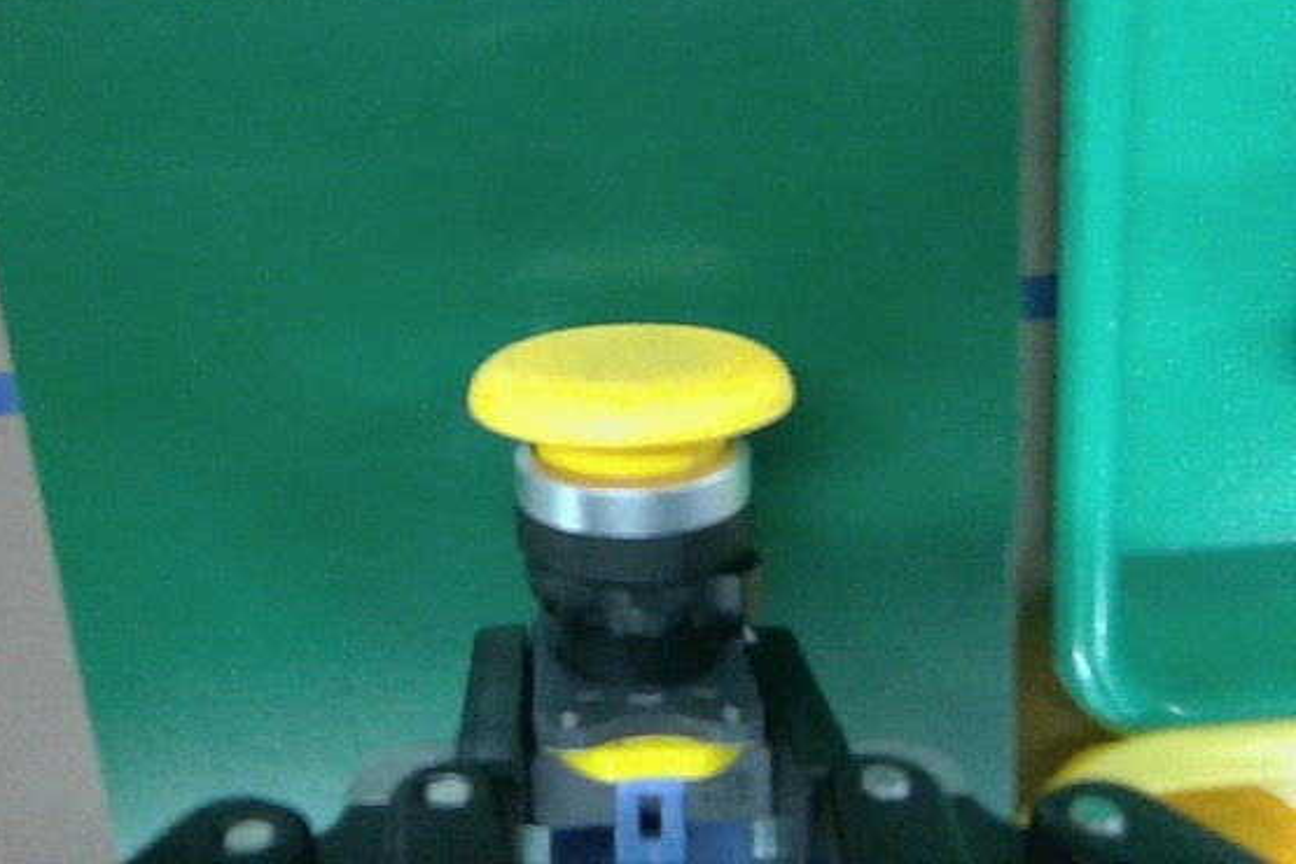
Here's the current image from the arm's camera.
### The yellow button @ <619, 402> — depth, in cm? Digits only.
14

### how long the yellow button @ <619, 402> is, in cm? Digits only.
4

